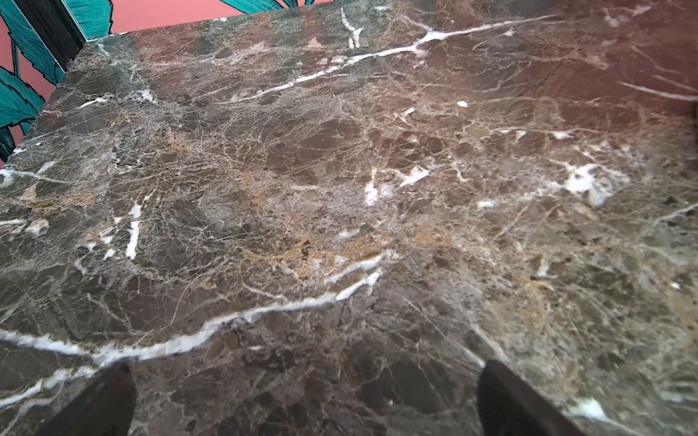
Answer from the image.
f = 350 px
**Question:** Give the depth of the point at (x=164, y=347) relative to the camera. [millimeters] A rough figure will do. Digits only.
**Answer:** 170

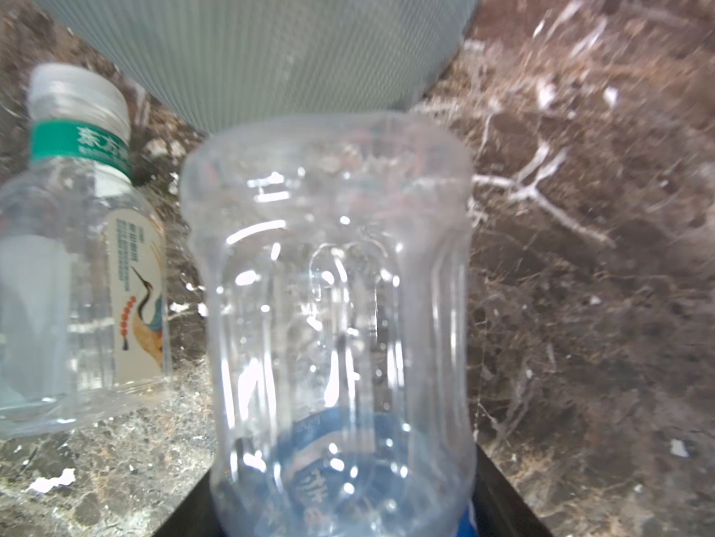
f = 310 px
**Question:** Give the depth of the point at (x=510, y=321) relative to the camera. [millimeters] A rough figure will do. Digits only.
**Answer:** 153

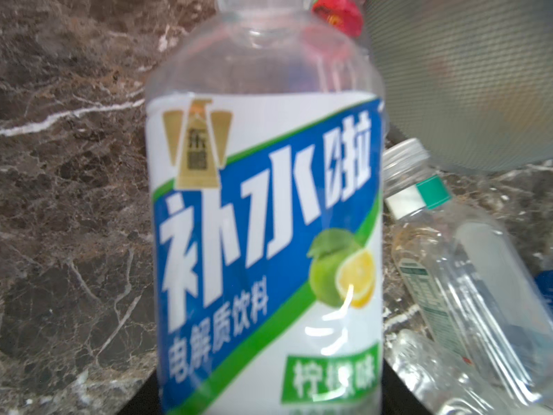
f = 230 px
**Question:** Give the depth of the point at (x=43, y=391) relative to the camera. [millimeters] A rough figure will do. Digits only.
**Answer:** 159

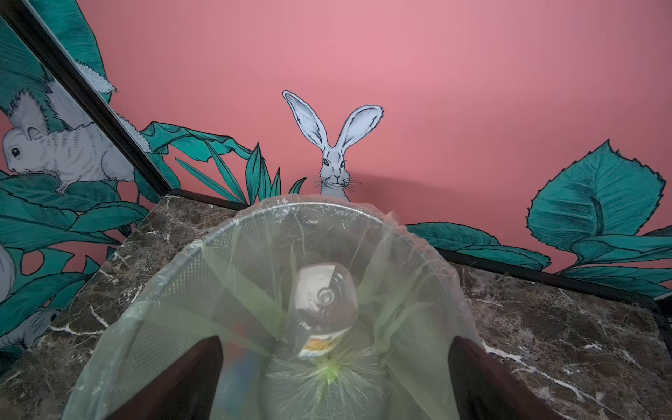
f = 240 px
**Question:** Give the depth of the point at (x=84, y=331) relative to the camera. [millimeters] A rough figure will do. Digits only.
**Answer:** 466

